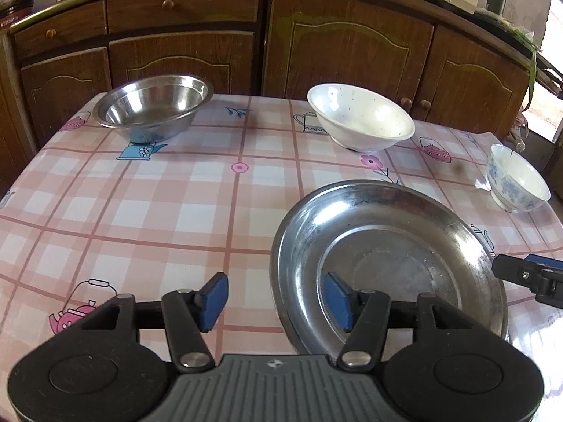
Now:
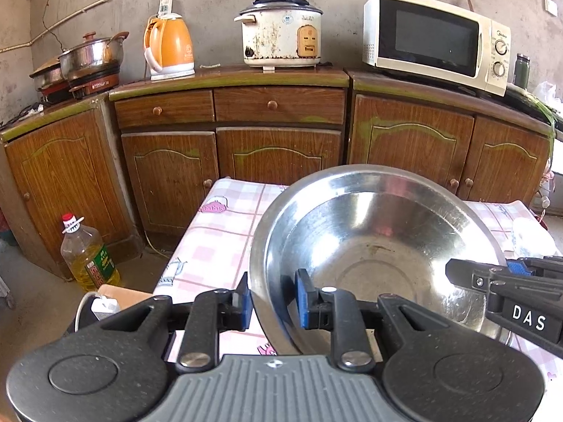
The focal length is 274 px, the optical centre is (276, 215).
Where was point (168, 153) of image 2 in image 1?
[62, 79]
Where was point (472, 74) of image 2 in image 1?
out of view
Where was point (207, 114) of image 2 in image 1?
[99, 27]
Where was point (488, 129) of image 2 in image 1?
[452, 44]
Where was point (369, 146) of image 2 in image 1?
[290, 48]
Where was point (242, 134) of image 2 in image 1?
[135, 44]
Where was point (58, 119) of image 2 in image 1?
out of view
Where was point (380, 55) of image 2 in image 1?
out of view
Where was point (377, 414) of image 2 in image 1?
on the gripper
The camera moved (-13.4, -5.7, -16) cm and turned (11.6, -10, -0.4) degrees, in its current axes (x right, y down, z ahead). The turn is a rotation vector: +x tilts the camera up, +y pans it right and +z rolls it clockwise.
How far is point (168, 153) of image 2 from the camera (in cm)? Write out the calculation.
In image 1: (62, 79)
Lens distortion: too large to triangulate
Depth ~ 82.7 cm
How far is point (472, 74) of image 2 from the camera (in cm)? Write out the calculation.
In image 1: out of view, so can't triangulate
Depth ~ 58.5 cm
